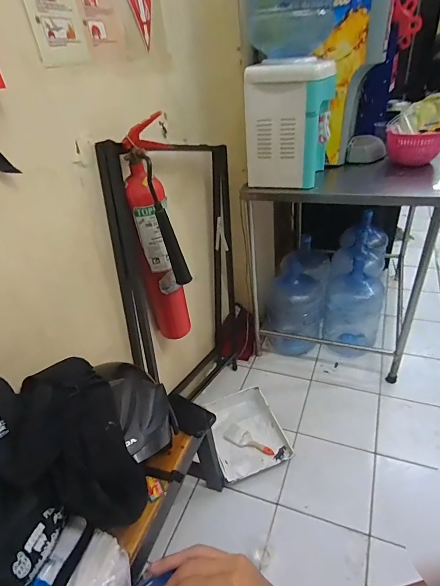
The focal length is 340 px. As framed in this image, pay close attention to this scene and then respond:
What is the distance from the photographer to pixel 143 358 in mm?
1133

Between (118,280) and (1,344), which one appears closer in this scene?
(1,344)

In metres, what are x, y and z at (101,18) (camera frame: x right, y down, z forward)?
(-0.285, -0.661, 0.911)

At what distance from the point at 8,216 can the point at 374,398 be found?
146.4cm

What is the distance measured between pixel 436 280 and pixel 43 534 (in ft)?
7.998

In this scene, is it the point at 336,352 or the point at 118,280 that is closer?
the point at 118,280

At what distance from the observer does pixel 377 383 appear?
5.264 ft

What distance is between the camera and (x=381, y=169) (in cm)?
157.7

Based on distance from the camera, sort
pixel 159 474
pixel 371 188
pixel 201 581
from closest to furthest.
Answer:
1. pixel 201 581
2. pixel 159 474
3. pixel 371 188

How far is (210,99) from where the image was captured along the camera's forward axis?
4.817 ft

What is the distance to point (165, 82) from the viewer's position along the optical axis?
45.72 inches

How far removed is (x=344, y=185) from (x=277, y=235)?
2.949ft

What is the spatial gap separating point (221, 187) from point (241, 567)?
1.365 m

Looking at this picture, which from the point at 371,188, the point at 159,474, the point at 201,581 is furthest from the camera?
the point at 371,188

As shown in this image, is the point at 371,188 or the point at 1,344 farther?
the point at 371,188

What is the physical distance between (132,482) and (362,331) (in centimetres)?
142.8

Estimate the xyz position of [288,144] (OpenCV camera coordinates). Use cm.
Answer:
(23.9, -50.7, 122.4)

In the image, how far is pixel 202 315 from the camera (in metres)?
1.723

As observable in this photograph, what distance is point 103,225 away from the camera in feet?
3.140

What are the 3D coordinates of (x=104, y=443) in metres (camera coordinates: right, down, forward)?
(-0.223, 0.292, 0.642)

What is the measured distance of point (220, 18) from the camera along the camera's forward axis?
131.8cm

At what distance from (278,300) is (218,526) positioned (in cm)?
103.0

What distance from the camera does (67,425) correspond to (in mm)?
644
